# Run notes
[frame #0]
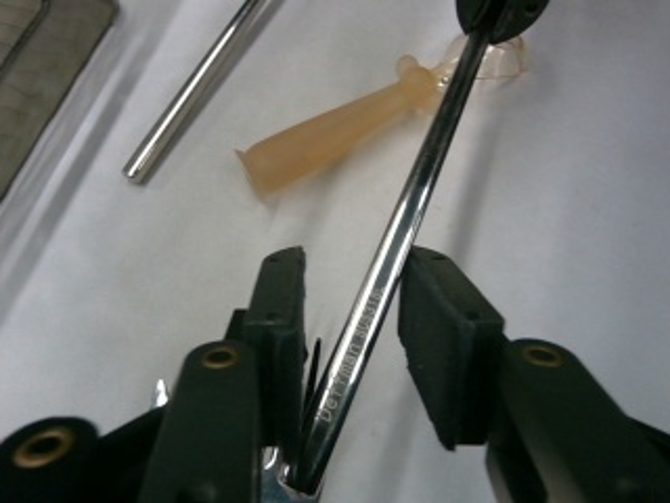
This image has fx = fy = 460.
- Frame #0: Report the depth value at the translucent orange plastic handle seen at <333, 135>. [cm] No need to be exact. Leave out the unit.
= 16
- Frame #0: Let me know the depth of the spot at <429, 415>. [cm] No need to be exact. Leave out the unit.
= 8
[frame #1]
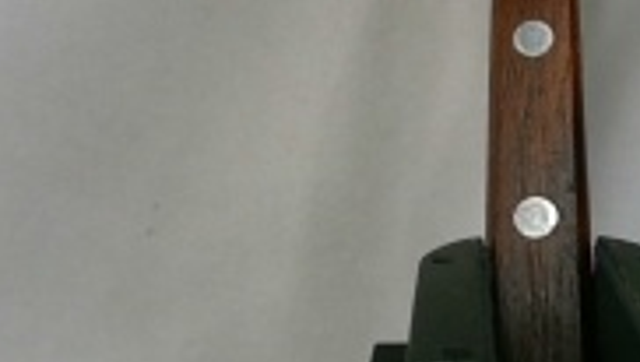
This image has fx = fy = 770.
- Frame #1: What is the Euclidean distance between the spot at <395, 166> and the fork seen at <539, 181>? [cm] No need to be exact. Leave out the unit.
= 7
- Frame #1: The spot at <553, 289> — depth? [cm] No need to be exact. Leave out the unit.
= 9
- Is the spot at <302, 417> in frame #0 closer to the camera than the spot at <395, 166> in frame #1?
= Yes
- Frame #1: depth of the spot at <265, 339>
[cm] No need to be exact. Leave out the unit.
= 15
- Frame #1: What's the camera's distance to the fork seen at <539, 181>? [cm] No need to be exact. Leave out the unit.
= 9
